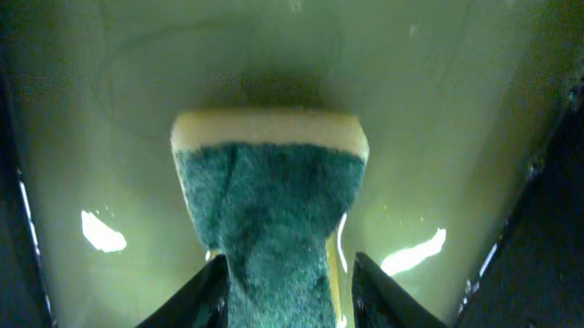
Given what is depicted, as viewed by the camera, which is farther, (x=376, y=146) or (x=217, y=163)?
(x=376, y=146)

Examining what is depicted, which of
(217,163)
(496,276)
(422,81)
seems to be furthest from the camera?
(496,276)

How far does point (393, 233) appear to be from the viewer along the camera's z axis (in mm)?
116

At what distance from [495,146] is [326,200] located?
6.7 centimetres

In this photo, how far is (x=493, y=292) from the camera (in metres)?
0.117

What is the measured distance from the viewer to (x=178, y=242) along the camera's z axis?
0.380ft

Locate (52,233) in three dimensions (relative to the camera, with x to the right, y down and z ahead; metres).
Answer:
(-0.091, 0.026, 0.111)

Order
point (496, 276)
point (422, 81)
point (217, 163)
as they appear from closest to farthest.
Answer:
point (217, 163)
point (422, 81)
point (496, 276)

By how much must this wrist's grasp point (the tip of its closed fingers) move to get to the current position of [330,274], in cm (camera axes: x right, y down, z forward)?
(1.3, 0.2, 0.1)

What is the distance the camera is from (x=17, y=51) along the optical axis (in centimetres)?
8.6

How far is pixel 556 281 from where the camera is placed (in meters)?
0.096

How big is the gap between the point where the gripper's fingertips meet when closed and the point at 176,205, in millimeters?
48

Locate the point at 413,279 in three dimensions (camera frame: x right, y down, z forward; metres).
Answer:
(0.052, 0.049, 0.126)

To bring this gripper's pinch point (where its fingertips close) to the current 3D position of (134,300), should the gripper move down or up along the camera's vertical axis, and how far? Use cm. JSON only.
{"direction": "down", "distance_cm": 2.5}

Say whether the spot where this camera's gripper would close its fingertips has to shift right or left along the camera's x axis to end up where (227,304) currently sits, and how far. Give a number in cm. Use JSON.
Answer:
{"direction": "left", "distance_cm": 1.9}

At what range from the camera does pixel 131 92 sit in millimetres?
92

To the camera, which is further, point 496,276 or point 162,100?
point 496,276

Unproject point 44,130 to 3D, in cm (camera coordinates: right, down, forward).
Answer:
(-8.1, -1.1, 9.6)

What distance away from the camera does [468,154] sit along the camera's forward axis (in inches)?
4.07

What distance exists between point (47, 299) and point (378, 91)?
0.496ft

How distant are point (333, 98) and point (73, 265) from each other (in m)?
0.121

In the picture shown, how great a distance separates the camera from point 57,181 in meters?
0.103

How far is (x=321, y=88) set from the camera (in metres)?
0.093

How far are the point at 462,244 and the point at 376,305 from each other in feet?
0.226

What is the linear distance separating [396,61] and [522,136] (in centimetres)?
5.3

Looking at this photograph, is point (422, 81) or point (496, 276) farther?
point (496, 276)

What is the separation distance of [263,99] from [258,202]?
1.37 inches
